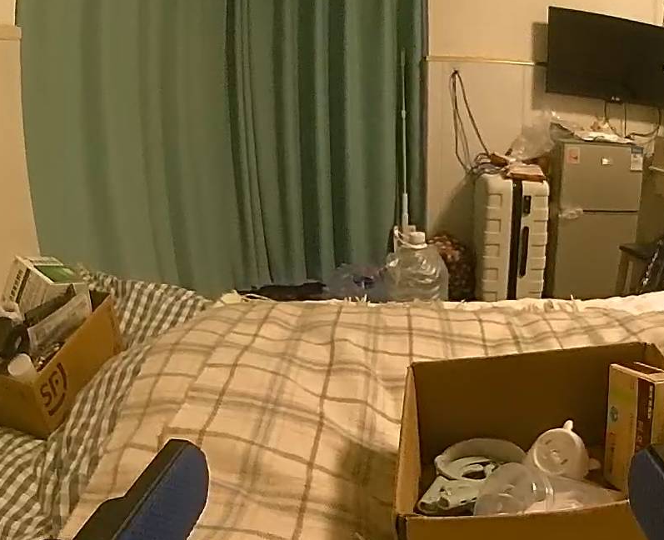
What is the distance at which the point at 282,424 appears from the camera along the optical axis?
430mm

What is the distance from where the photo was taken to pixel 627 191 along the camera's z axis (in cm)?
196.5

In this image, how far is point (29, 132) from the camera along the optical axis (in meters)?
0.917

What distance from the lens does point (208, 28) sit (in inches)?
80.12

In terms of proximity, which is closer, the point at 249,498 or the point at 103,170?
the point at 249,498

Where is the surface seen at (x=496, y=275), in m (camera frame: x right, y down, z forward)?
(0.694, 0.020, 2.101)

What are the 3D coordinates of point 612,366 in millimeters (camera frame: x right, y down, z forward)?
(230, 79, 372)

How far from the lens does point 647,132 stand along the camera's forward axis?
2178 millimetres

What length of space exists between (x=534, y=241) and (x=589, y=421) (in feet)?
5.699

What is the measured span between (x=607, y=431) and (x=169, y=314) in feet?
2.021

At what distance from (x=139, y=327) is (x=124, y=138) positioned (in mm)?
827

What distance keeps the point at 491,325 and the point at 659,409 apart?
335mm

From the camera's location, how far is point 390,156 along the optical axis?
2460 millimetres

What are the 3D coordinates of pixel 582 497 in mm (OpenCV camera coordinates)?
(176, 164, 310)

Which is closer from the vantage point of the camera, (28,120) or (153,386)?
(153,386)

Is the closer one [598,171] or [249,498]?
[249,498]

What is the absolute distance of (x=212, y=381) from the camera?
47.2cm

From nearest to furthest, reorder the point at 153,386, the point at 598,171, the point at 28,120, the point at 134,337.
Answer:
the point at 153,386 < the point at 134,337 < the point at 28,120 < the point at 598,171

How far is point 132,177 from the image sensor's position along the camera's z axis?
1.414 m

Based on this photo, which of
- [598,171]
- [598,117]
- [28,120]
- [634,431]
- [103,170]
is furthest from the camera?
[598,117]

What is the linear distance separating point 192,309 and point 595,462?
59.1 centimetres

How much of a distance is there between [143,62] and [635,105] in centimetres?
221.6

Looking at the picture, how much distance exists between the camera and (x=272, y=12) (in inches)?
90.27
